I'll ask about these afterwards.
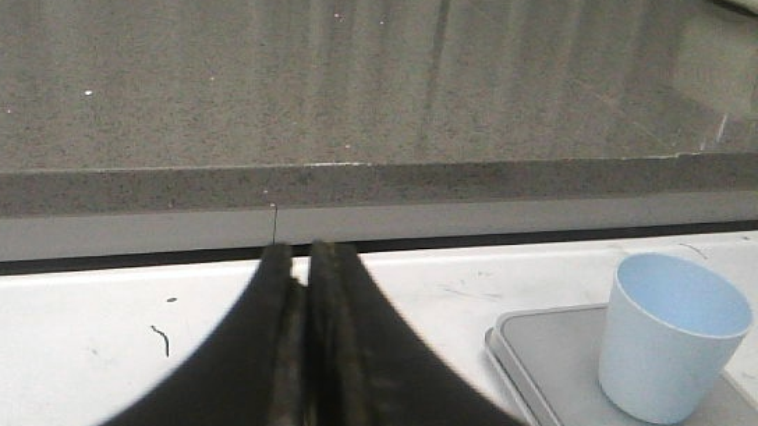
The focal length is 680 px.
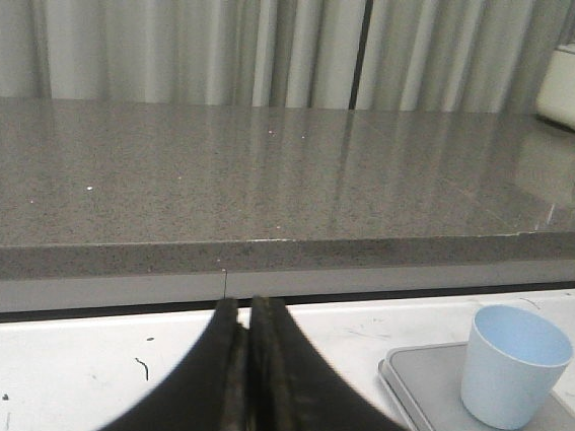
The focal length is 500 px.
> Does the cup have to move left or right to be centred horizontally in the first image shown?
left
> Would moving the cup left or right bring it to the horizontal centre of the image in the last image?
left
